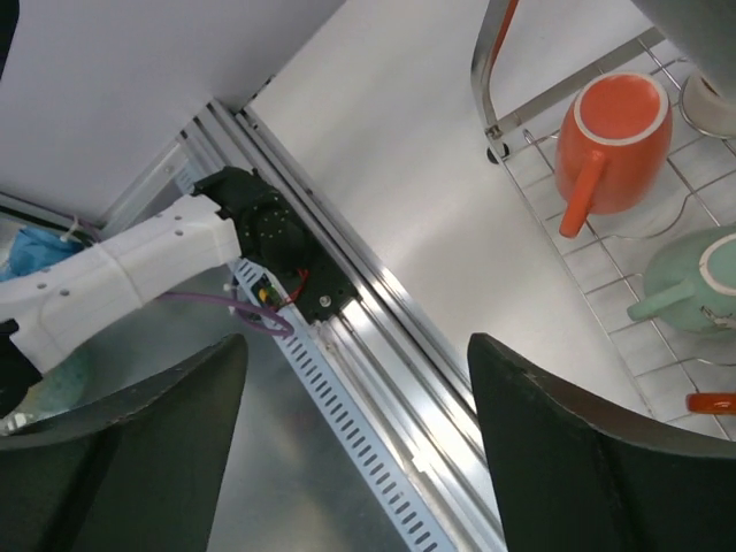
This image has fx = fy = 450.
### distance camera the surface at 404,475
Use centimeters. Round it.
45cm

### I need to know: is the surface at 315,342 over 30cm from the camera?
yes

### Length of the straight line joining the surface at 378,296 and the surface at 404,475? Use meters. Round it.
0.19m

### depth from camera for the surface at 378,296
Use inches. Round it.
20in

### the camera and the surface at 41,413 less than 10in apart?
no

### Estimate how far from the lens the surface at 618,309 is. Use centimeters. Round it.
41cm

